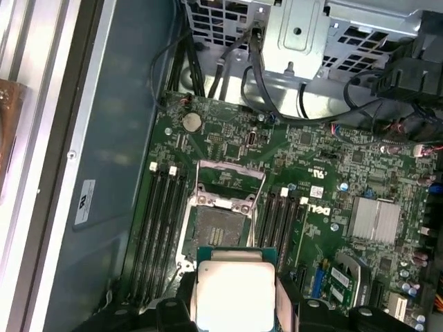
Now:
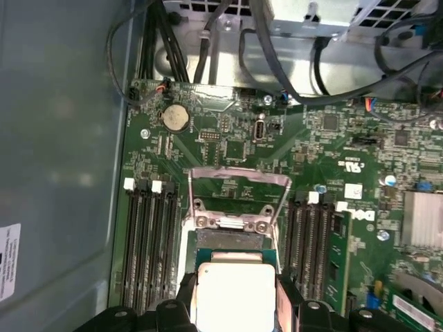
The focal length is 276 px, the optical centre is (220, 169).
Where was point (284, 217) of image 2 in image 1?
[262, 205]
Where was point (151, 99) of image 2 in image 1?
[175, 107]
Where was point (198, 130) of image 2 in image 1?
[207, 133]
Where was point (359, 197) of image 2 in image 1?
[320, 196]
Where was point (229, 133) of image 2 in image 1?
[229, 138]
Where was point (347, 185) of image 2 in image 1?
[312, 186]
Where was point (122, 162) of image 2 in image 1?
[148, 150]
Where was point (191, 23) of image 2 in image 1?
[211, 51]
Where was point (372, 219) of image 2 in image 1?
[328, 214]
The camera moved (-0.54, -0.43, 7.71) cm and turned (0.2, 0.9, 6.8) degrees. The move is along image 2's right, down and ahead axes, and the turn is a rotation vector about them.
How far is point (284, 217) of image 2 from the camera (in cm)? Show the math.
In image 1: (262, 205)
Lens distortion: small
Corrected for the turn = (262, 205) rotated by (-0.2, -0.9, -6.8) degrees = (262, 201)
Disparity in x = 262 - 284 = -22 px
Pixels from centre = 262 - 220 = 42 px
Depth = (focal length × move right - pixels from centre × move ahead) / disparity = (276 × (-0.54) - 42 × 7.71) / (-22) = (-149.04 - 323.82) / (-22) = -472.86 / (-22) = 21.5 cm
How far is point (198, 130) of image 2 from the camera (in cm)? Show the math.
In image 1: (207, 133)
Lens distortion: small
Corrected for the turn = (207, 133) rotated by (-0.2, -0.9, -6.8) degrees = (199, 136)
Disparity in y = 136 - 130 = 6 px, too small to triangulate
Depth by eye ≈ 22.0 cm
